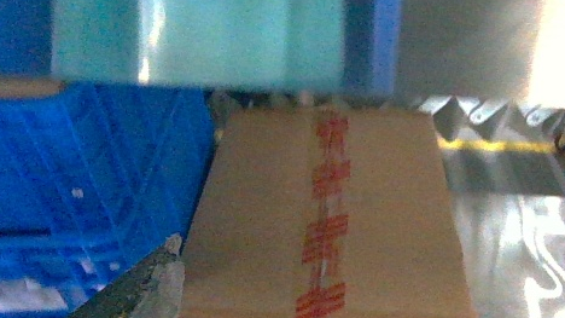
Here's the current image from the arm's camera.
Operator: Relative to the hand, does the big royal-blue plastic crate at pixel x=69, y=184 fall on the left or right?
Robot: left
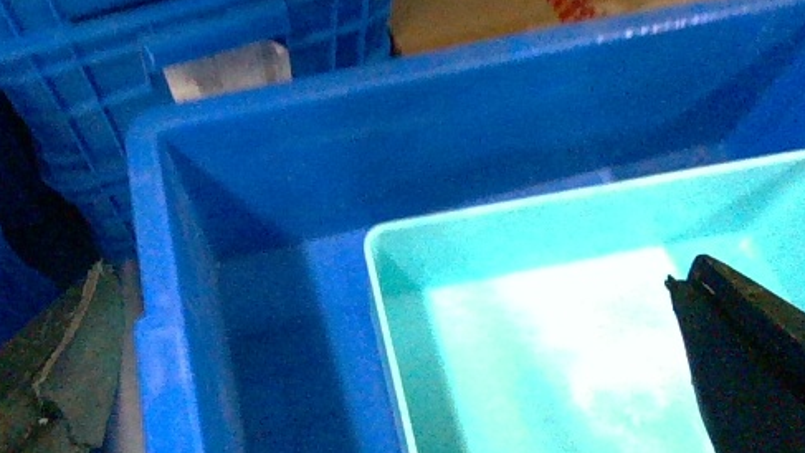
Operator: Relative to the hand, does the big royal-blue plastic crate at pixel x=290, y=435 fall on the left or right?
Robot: left
